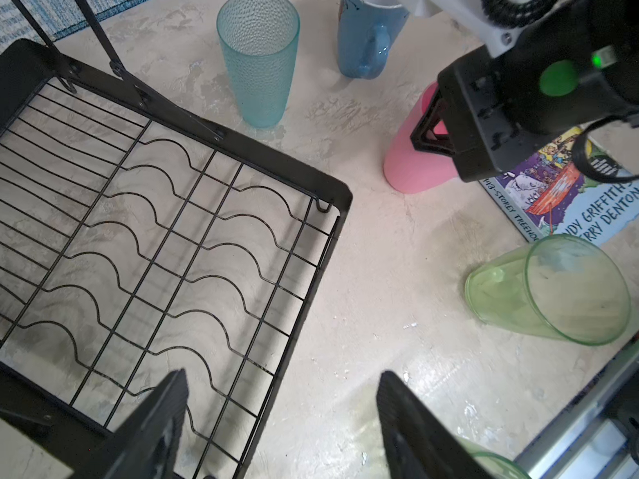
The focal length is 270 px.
Camera distance of the spot at pixel 264,425? Roughly is fine. Don't use digits.
=> twenty-two centimetres
how far is it the spot at pixel 368,184 to the spot at pixel 84,205
Roughly is fine. Don't use digits.
=> thirty-three centimetres
Estimate depth: the spot at pixel 421,405. Roughly is fine. Don't use digits.
=> eight centimetres
Estimate how far from the lens the spot at pixel 368,184 is. Roughly is fine. Don't use digits.
=> thirty-five centimetres
Give the depth of the spot at pixel 25,114 relative to the camera. Roughly is fine. Don't use digits.
=> twenty-nine centimetres
